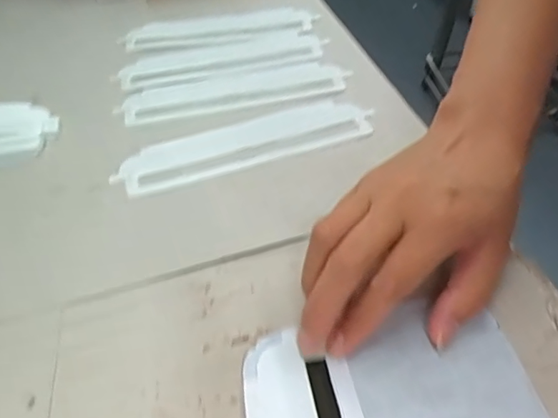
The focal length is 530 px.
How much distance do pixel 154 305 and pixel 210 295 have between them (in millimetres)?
31

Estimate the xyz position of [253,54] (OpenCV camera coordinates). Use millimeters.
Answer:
(-22, -136, 465)

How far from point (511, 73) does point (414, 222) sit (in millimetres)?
112

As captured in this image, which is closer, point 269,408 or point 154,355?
point 269,408

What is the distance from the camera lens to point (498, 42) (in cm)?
30.5

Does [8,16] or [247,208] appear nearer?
[247,208]

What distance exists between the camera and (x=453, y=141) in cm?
28.1

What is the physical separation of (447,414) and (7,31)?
0.656m

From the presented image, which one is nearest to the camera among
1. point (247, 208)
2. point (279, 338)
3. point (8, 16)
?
point (279, 338)

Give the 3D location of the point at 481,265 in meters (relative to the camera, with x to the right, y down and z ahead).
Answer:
(0.101, 0.028, 0.263)

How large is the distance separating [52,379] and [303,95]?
0.267 meters

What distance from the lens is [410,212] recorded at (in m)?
0.251

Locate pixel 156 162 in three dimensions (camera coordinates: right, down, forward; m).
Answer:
(-0.087, -0.033, 0.376)

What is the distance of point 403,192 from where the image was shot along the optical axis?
0.256 meters

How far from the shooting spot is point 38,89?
2.469ft

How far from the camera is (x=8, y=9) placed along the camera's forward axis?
609mm

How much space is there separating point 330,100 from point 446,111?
0.411 ft

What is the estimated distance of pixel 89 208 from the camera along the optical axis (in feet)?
1.153

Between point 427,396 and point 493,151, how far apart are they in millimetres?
126

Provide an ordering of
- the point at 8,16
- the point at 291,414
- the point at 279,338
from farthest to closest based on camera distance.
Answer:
the point at 8,16 > the point at 279,338 > the point at 291,414

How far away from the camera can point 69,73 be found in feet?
2.373

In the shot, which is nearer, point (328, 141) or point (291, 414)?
point (291, 414)

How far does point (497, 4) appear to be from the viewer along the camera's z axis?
0.321 metres
